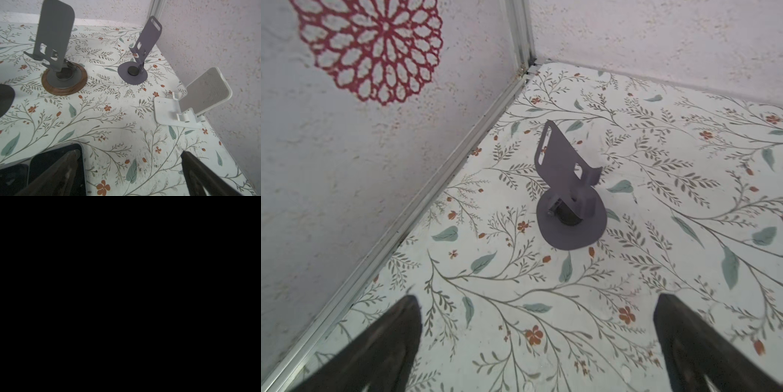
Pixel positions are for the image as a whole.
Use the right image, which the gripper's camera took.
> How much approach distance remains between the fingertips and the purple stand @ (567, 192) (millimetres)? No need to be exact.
140 mm
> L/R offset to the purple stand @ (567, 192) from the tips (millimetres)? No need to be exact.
Right: 26 mm
